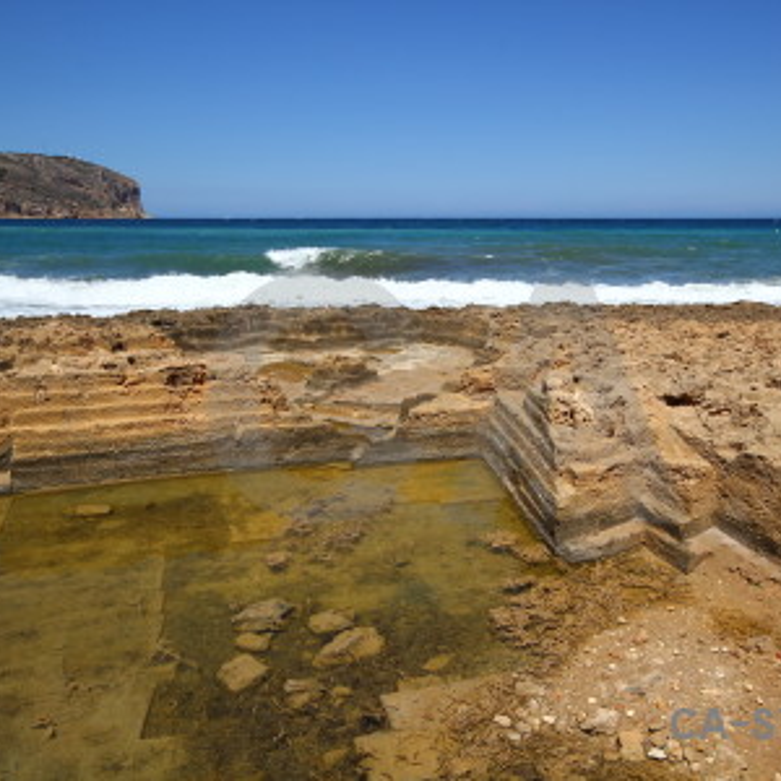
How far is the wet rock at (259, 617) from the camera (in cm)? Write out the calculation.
Edge pixels: (233, 616), (291, 614)
Actual size ≈ 34.0 cm
Apparent size = √((291 - 233)² + (616 - 614)²) = 58 px
Focal length ≈ 710 px
Depth = focal length · actual size / apparent size = 710 · 34.0 / 58 = 416.2 cm
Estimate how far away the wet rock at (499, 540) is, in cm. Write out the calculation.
Edge pixels: (480, 540), (517, 540)
Actual size ≈ 26.0 cm
Apparent size = 517 - 480 = 37 px
Depth = focal length · actual size / apparent size = 710 · 26.0 / 37 = 498.9 cm
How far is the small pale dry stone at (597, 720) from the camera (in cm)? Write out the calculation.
Edge pixels: (580, 723), (619, 723)
Actual size ≈ 17.3 cm
Apparent size = 619 - 580 = 39 px
Depth = focal length · actual size / apparent size = 710 · 17.3 / 39 = 314.9 cm
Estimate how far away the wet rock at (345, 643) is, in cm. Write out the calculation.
Edge pixels: (315, 658), (385, 640)
Actual size ≈ 39.2 cm
Apparent size = √((385 - 315)² + (658 - 640)²) = 72 px
Depth = focal length · actual size / apparent size = 710 · 39.2 / 72 = 386.6 cm
